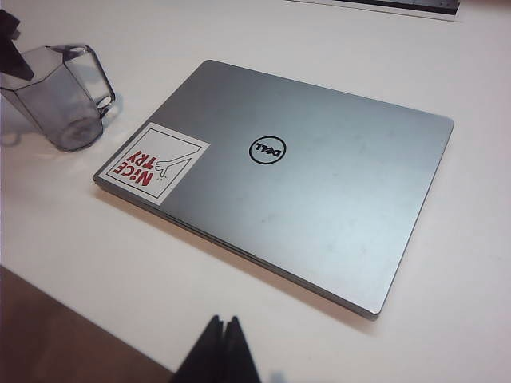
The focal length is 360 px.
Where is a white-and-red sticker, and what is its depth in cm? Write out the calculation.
Location: (156, 159)
Edges: (129, 190), (177, 132)
Span in pixels = sqrt((177 - 129)^2 + (190 - 132)^2) = 75 px
Physical span: about 8.8 cm
Depth = focal length * physical span / span in pixels = 360 * 8.8 / 75 = 42.2 cm
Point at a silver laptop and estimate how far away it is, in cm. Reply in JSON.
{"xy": [306, 179], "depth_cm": 36.2}
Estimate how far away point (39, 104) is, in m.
0.396
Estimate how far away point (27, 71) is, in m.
0.403
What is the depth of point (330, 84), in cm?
46.8
